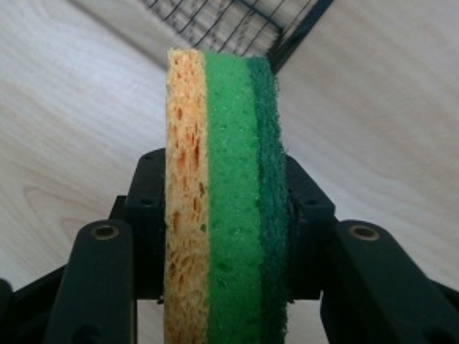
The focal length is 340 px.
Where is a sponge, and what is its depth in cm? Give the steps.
Location: (226, 213)
Edges: (166, 196), (286, 196)
Size in pixels = 286 - 166 = 120 px
True size ≈ 2.6 cm
Distance from the camera = focal length × true size / size in pixels = 340 × 2.6 / 120 = 7.4 cm
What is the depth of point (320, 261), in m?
0.075
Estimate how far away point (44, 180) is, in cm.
19.7
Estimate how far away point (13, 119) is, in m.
0.203
